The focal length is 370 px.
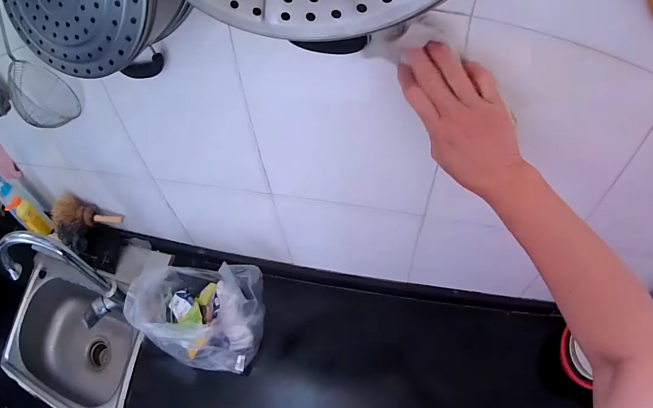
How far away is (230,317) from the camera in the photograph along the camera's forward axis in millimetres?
673

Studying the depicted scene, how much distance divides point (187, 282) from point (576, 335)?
73.8 cm

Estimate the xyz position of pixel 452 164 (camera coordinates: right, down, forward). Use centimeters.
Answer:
(11.7, -3.8, 33.0)

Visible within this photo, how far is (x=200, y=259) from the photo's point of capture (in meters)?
0.86

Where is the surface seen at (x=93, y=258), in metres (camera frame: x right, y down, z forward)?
(-0.593, 0.121, 0.787)

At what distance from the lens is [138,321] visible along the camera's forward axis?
25.22 inches

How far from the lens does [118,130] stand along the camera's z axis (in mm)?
579

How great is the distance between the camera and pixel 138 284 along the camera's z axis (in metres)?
0.69

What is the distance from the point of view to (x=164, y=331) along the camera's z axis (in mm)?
636

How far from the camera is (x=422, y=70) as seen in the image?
0.32 m

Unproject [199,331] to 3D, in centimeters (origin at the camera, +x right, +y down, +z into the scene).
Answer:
(-25.1, 23.8, 65.0)

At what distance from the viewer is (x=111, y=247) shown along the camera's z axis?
2.741 ft

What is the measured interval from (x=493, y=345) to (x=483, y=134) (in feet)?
1.90

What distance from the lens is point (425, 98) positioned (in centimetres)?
31.9
